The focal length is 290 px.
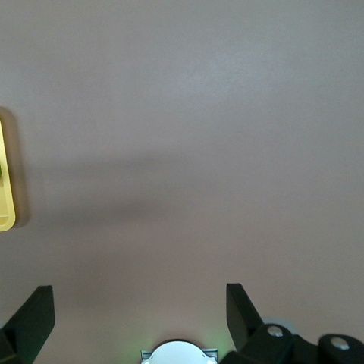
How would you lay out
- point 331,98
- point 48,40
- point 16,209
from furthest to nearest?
point 16,209, point 331,98, point 48,40

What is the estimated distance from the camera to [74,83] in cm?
56.4

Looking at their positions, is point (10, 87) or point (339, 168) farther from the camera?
point (339, 168)

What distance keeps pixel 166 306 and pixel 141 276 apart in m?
0.096

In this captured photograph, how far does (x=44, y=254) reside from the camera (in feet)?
2.134

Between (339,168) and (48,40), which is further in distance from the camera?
(339,168)

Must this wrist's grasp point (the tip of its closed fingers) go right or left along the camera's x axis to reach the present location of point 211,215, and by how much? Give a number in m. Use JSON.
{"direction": "right", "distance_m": 0.085}

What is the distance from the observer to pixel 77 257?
65.4cm

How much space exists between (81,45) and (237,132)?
0.348 meters

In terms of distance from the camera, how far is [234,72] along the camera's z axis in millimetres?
567

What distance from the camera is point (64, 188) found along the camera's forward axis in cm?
61.5

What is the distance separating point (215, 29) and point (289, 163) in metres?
0.296

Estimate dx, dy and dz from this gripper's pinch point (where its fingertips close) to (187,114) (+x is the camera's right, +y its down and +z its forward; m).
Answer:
(0.034, -0.195, 0.421)

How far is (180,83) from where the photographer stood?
1.868ft

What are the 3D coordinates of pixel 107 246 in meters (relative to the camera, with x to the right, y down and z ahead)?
(-0.168, 0.144, 0.649)

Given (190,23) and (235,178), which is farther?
(235,178)

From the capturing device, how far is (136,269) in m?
0.663

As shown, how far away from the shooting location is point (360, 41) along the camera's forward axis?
22.09 inches

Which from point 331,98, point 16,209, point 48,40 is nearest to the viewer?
point 48,40

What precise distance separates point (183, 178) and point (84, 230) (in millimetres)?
250

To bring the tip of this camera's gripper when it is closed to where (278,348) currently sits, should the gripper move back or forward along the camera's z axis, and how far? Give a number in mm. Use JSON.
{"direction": "back", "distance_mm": 65}

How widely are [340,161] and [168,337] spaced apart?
55.5cm

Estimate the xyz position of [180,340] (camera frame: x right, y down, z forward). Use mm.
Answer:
(-3, 385, 708)

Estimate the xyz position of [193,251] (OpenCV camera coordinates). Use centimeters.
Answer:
(2.5, 15.4, 65.6)

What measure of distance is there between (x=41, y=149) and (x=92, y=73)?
190 millimetres

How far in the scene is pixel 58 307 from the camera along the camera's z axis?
26.97 inches

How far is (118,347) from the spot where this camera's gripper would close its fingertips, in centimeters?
67.0
